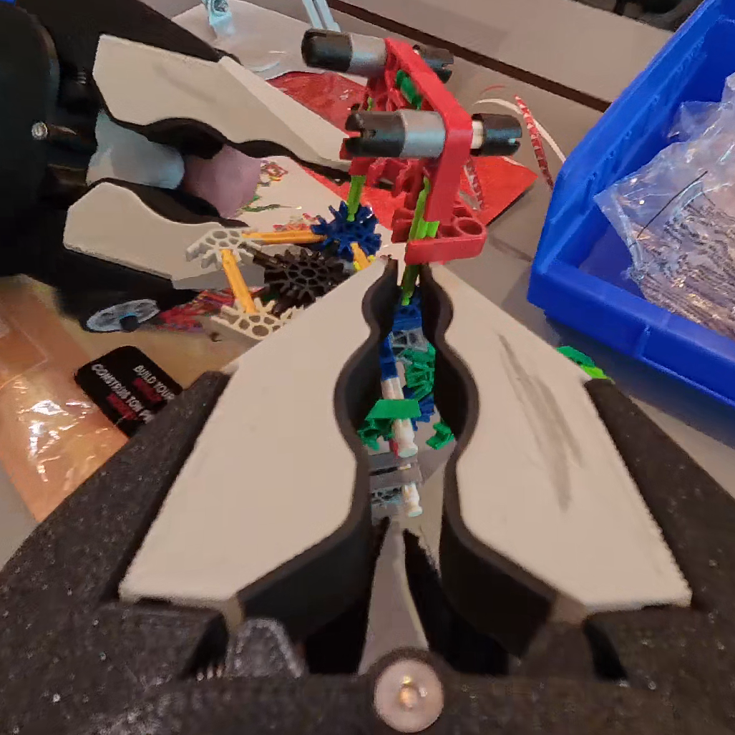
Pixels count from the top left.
The brown packet at (16, 391) is at a depth of 303 mm.
The blue bin at (698, 376) appears at a camera distance of 270 mm.
The spot at (556, 76) lies at roughly 484 mm from the camera.
